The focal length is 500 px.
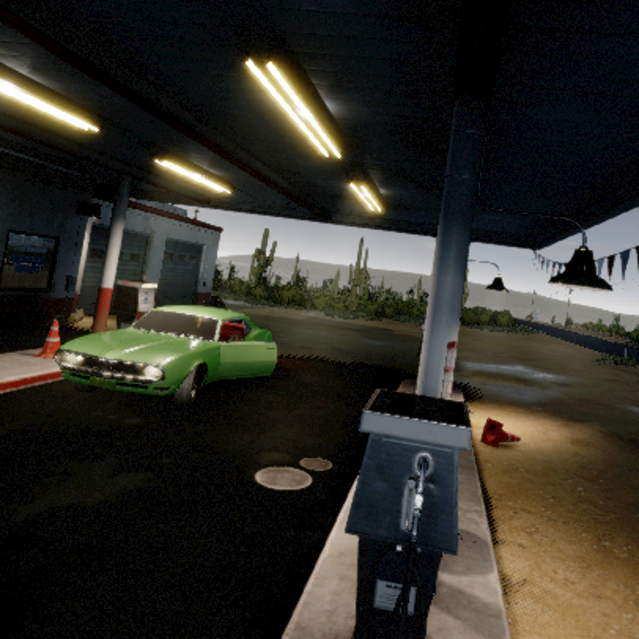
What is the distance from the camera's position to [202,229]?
25.2 meters

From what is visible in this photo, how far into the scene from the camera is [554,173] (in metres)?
6.33

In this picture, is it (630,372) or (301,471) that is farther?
(630,372)

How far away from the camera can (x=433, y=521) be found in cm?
296

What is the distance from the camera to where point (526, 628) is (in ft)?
13.4

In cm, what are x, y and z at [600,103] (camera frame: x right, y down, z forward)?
(244, -187, 388)

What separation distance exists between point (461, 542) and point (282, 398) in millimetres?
5817

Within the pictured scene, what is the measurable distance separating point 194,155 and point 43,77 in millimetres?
3238

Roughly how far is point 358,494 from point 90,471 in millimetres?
4206

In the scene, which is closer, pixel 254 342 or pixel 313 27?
pixel 313 27

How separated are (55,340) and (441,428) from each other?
31.7 feet

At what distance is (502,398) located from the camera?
12.7m

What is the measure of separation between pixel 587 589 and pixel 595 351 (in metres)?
32.7

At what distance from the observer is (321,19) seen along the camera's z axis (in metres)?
3.41

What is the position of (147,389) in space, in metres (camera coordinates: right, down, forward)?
(-2.54, 1.00, 8.32)

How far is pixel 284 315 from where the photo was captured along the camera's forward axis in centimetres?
3318

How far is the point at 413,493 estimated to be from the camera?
297cm

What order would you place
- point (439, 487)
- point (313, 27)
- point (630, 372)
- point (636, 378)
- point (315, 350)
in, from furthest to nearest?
point (630, 372)
point (636, 378)
point (315, 350)
point (313, 27)
point (439, 487)

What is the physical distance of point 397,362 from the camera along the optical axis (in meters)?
16.7

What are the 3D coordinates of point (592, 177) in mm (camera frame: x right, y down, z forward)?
(3682, -1904, 6163)

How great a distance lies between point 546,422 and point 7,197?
548 inches

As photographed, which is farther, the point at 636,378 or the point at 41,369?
the point at 636,378

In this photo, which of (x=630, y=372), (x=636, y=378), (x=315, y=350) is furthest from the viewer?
(x=630, y=372)
